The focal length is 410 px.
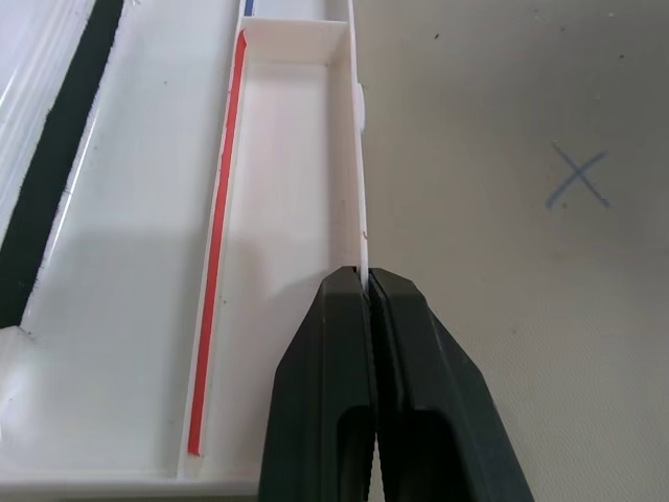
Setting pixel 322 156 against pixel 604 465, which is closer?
pixel 604 465

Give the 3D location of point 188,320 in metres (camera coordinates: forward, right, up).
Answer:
(0.101, -0.035, -0.017)

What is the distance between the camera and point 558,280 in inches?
4.30

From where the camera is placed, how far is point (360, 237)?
10.2 cm

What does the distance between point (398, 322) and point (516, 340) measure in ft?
0.15

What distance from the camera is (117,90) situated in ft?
0.41

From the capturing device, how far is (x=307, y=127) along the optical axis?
0.13m

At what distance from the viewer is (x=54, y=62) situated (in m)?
0.12

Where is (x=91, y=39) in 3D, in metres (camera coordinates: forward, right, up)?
(0.128, -0.075, 0.067)

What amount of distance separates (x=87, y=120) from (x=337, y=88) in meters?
0.08

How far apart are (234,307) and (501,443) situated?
0.07 m

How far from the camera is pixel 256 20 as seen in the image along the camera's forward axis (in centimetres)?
13.4

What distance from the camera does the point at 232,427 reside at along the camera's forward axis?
0.09 m

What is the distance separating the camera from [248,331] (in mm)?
100

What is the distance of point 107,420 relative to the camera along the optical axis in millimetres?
90

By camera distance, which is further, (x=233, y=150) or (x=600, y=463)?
(x=233, y=150)

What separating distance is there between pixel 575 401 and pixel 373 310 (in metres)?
0.06

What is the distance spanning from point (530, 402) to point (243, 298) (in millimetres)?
73

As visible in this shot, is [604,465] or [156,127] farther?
[156,127]

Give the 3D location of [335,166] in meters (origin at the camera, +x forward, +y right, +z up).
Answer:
(0.125, 0.001, 0.026)

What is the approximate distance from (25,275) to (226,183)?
5.5 centimetres
